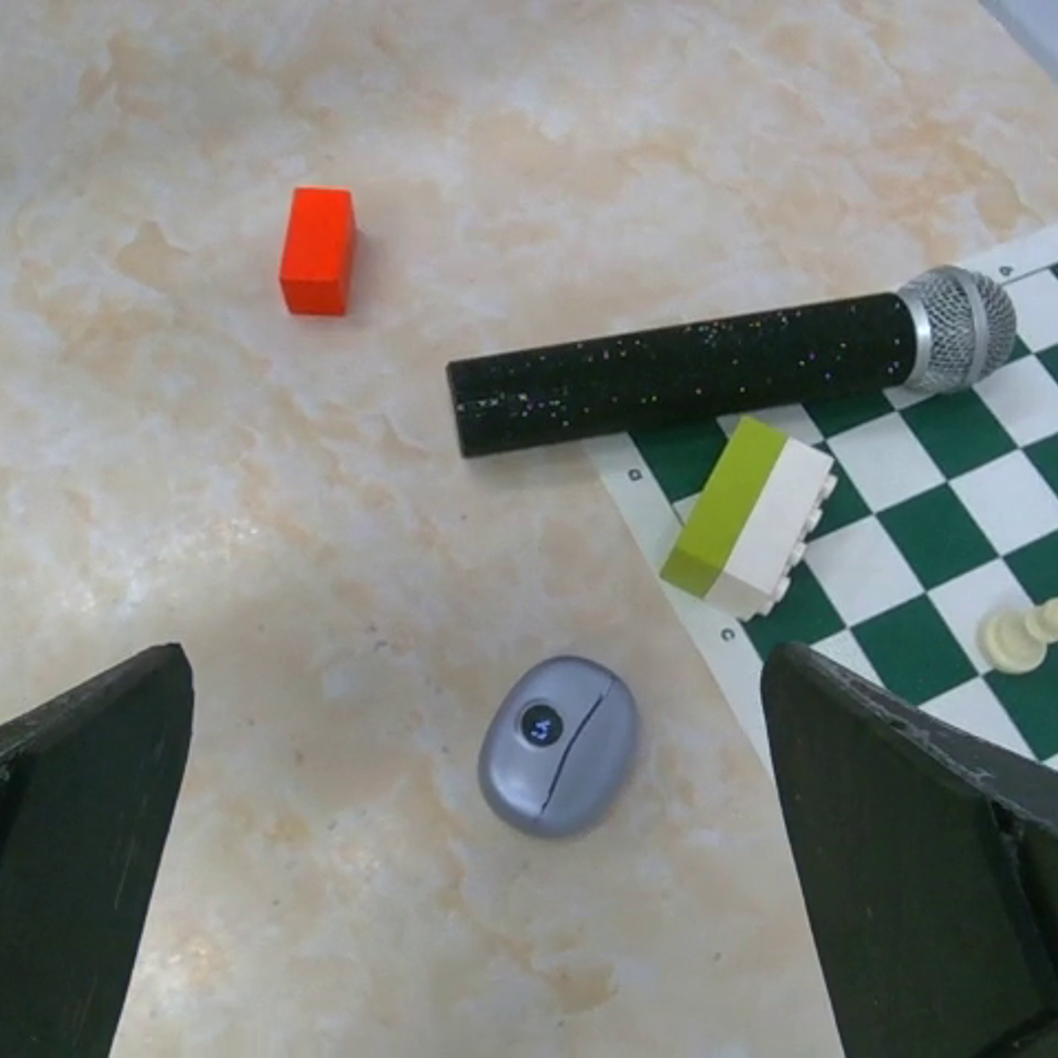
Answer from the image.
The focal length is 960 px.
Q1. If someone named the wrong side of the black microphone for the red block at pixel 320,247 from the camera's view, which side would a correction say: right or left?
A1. Left

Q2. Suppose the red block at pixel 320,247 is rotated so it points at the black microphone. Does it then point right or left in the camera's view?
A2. Right

